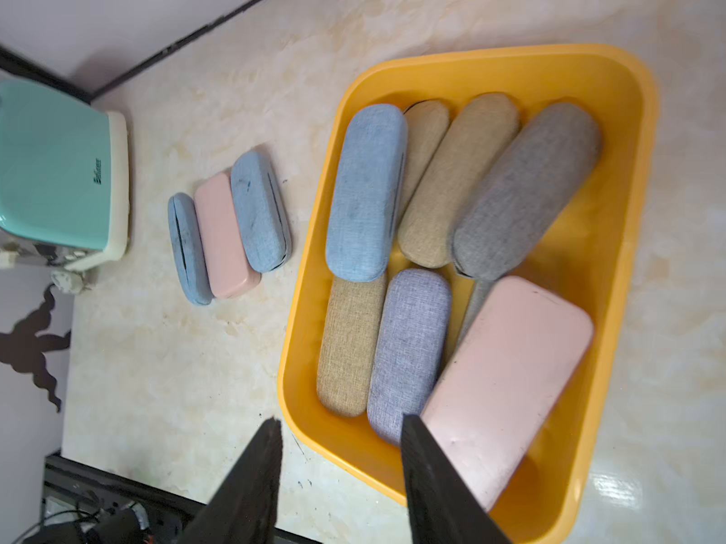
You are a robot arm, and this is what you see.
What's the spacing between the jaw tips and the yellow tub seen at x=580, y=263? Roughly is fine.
Around 11 inches.
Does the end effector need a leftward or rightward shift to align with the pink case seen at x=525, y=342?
Right.
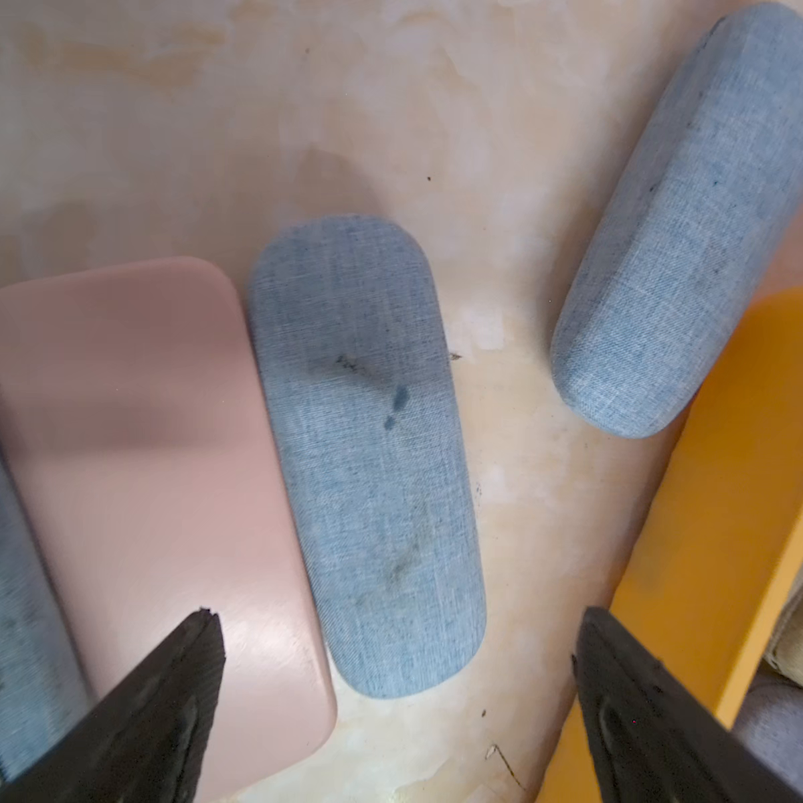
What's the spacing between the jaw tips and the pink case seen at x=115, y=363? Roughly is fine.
Around 4 inches.
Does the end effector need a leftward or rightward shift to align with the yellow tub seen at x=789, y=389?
Right.
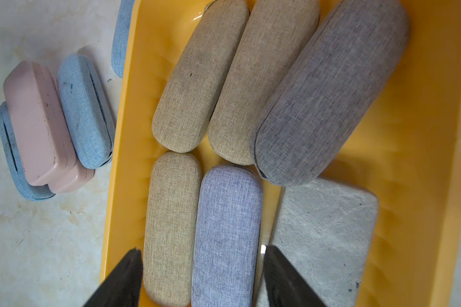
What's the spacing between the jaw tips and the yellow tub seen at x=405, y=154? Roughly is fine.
Around 7 inches.
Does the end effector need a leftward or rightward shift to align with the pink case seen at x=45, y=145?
Left.
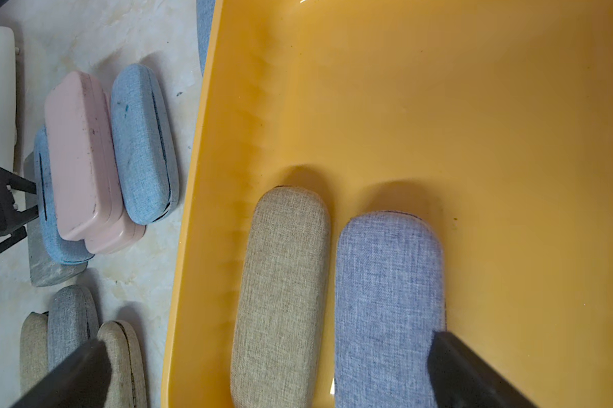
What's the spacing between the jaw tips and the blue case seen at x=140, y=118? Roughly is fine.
Around 12 inches.
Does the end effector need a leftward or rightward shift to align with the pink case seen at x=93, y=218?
Left.
